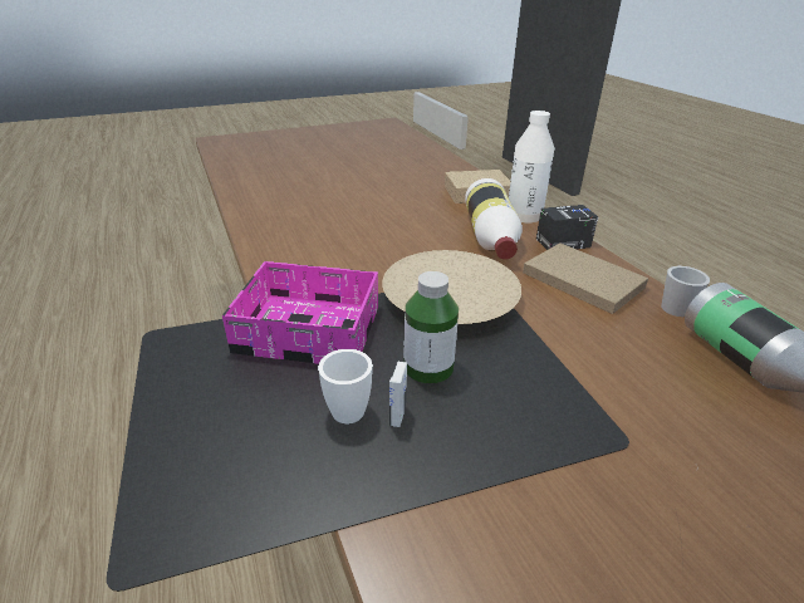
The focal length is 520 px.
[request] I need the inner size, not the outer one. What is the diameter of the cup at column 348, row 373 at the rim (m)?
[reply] 0.042 meters.
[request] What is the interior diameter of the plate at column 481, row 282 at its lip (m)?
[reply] 0.179 meters.
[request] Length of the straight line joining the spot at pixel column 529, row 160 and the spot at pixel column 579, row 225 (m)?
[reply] 0.136 meters.
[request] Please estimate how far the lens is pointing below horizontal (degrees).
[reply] 34°.
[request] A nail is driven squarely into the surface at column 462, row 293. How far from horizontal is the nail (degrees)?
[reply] 90°.
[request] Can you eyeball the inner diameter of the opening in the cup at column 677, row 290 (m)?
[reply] 0.040 meters.
